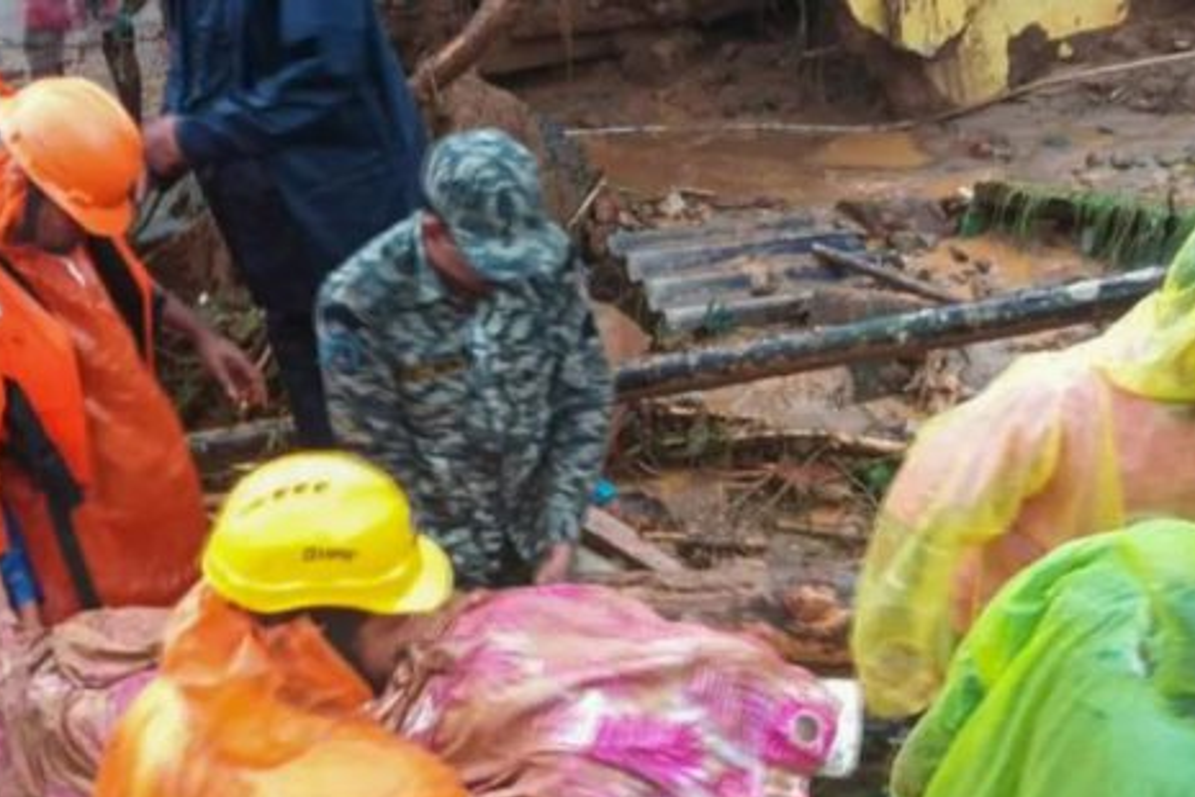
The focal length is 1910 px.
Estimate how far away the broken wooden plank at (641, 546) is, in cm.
487.9
